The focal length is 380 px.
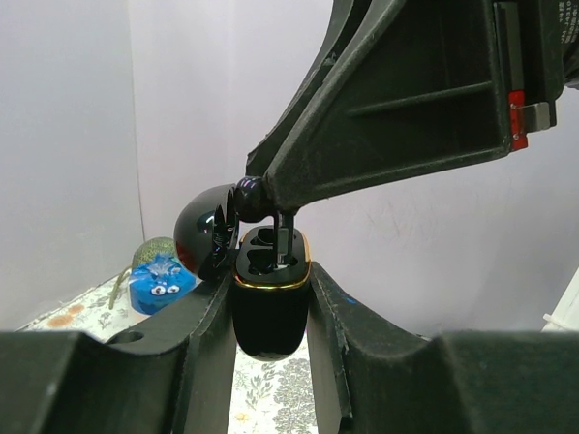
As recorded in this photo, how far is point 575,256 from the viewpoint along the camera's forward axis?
0.619 metres

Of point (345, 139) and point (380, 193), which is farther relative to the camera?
point (380, 193)

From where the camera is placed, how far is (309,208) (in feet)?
2.480

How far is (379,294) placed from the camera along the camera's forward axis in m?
0.761

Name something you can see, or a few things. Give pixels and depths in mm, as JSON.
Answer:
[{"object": "charging case", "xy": [269, 320], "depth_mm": 114}]

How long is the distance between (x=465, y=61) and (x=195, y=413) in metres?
0.128

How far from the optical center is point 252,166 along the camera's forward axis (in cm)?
12.7

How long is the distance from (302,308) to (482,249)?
2.104 feet

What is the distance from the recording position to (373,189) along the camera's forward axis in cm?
70.0

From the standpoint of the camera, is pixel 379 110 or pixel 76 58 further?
pixel 76 58

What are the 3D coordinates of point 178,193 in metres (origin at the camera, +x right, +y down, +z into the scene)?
(-0.253, -0.054, 0.860)

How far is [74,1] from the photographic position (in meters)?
0.661

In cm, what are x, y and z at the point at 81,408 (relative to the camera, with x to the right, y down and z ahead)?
(-1.8, 1.7, 3.2)

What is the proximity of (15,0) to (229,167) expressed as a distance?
440 mm

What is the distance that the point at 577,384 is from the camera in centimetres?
3.3

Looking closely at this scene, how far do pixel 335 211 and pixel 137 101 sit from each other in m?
0.494

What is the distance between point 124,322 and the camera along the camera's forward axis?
2.238 ft

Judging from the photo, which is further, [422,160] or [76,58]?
[76,58]
